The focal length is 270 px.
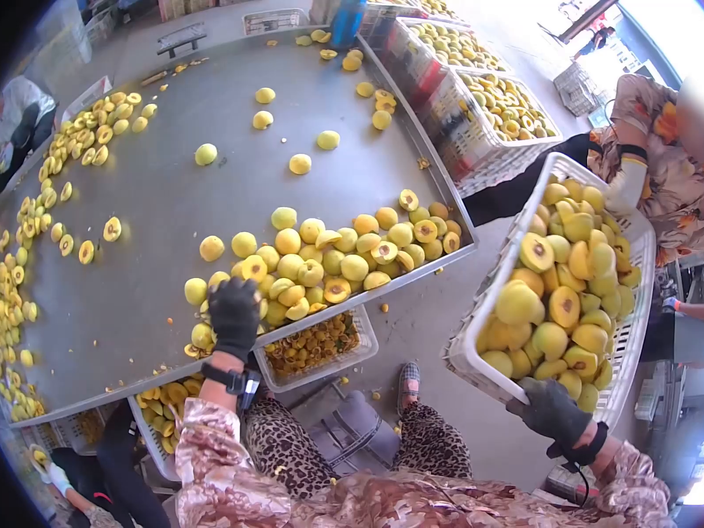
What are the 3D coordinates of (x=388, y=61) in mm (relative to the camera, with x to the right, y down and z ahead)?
(146, -929, 980)

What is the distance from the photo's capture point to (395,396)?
106.0cm

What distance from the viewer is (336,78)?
2.858 feet

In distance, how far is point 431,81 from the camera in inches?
32.95

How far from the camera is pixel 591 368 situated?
29.0 centimetres

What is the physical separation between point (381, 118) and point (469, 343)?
0.734m

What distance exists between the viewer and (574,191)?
467mm

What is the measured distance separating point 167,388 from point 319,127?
96.0cm

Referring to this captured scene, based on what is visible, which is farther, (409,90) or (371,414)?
(409,90)

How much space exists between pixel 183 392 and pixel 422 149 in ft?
3.583

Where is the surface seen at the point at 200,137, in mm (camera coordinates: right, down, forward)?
(-487, -394, 689)

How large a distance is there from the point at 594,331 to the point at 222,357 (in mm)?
591

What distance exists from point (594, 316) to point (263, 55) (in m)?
1.287

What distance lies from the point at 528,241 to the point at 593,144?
24.10 inches

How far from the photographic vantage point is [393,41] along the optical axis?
872 millimetres

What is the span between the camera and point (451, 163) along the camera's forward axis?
94.9cm

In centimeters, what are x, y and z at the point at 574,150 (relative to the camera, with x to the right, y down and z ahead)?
(73.0, -38.8, 61.4)

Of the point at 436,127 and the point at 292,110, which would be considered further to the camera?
the point at 436,127

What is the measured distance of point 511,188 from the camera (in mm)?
891

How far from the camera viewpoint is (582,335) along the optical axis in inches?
12.25
